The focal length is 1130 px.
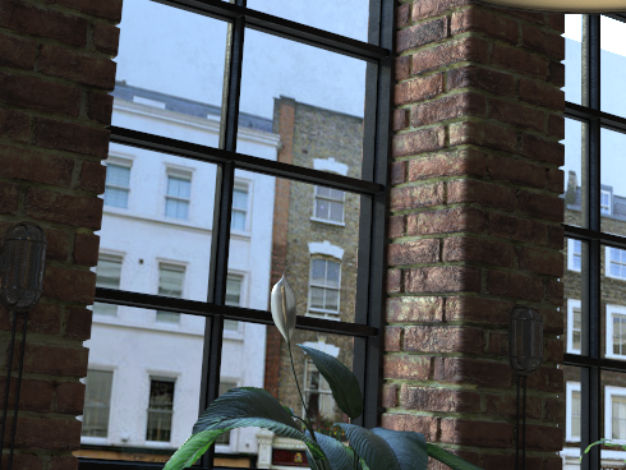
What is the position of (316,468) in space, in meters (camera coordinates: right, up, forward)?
(0.00, -0.47, 2.37)

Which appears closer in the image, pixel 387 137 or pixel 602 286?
pixel 387 137

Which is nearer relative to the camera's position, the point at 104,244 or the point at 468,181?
the point at 104,244

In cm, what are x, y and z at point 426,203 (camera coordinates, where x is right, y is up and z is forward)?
(25, 7, 268)

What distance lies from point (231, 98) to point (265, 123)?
0.11 m

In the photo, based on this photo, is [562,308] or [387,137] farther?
[562,308]

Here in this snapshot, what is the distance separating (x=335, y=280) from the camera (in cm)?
271

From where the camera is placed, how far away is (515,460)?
260cm

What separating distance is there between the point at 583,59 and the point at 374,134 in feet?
2.75

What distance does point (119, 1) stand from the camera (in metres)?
2.06

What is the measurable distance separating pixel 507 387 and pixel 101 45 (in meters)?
1.20

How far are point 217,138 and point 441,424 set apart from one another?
0.79 meters

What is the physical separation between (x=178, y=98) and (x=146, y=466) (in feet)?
2.59

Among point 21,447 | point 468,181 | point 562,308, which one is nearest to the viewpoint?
point 21,447

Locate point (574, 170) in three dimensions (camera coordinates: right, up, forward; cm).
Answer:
(71, 18, 327)

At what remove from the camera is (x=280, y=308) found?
7.61 feet

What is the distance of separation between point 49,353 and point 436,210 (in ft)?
3.54

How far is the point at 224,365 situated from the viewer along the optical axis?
2.49 meters

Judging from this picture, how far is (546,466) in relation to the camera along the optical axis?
266 cm

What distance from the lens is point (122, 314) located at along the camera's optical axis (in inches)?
92.1

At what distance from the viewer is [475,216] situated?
2.59m

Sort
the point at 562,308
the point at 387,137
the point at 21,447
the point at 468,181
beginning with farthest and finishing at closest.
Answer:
the point at 562,308, the point at 387,137, the point at 468,181, the point at 21,447

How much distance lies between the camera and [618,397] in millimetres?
3291
